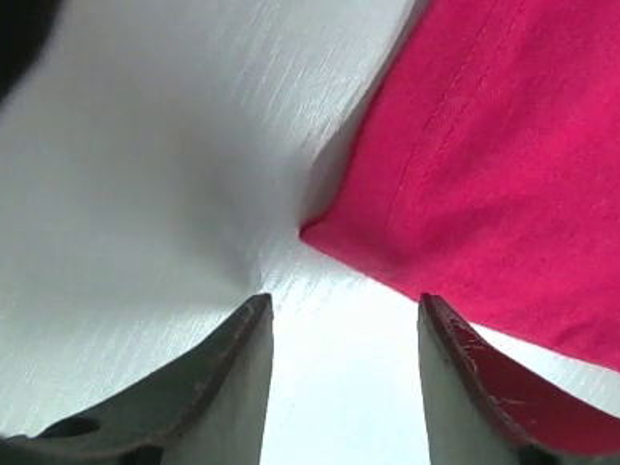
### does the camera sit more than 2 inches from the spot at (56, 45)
Yes.

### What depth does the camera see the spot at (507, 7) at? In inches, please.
5.6 inches.

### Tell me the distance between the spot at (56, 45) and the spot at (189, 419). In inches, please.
3.2 inches.

